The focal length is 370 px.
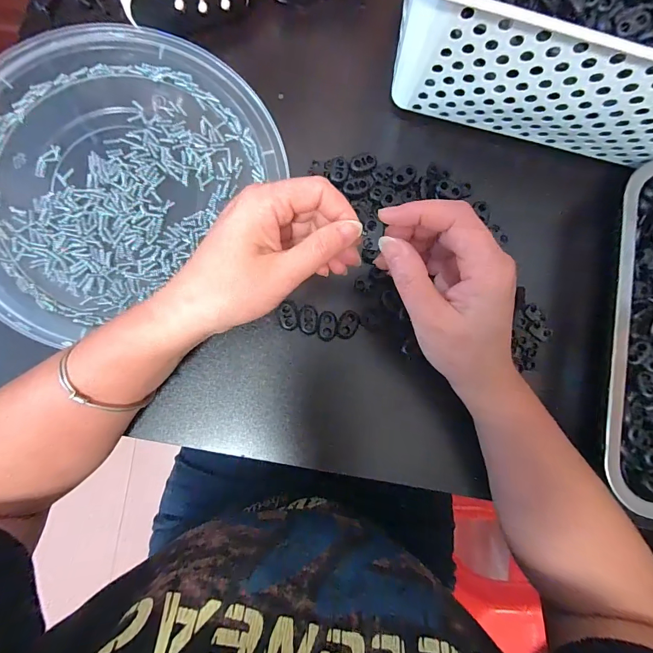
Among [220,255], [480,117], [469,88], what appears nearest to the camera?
[220,255]

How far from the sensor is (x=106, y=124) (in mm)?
284

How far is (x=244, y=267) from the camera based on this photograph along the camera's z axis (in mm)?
191

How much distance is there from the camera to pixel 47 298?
27.0 cm

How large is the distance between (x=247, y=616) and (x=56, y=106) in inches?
14.76

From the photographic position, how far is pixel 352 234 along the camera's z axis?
212 mm

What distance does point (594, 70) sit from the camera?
22.4cm

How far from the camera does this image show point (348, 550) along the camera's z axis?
250 mm

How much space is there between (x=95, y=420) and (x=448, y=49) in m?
0.323

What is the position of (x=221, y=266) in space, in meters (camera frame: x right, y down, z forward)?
(-0.054, -0.031, 0.190)

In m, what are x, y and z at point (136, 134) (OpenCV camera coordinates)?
(-0.145, -0.147, 0.283)

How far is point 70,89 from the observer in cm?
28.5

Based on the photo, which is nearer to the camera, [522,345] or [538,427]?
[538,427]

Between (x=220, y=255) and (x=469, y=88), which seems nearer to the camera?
(x=220, y=255)

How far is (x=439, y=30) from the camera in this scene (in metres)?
0.223

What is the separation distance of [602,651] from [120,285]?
41.9cm

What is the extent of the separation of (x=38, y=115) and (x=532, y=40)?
0.346m

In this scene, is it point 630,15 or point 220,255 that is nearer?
point 220,255

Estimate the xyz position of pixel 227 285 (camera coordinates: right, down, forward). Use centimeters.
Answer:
(-5.1, -2.1, 19.0)

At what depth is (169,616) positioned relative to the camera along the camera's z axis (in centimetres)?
18.7

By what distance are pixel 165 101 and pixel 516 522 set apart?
41.4 centimetres

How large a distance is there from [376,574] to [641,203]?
0.335 m

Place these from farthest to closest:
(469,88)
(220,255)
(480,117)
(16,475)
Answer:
(480,117), (469,88), (16,475), (220,255)
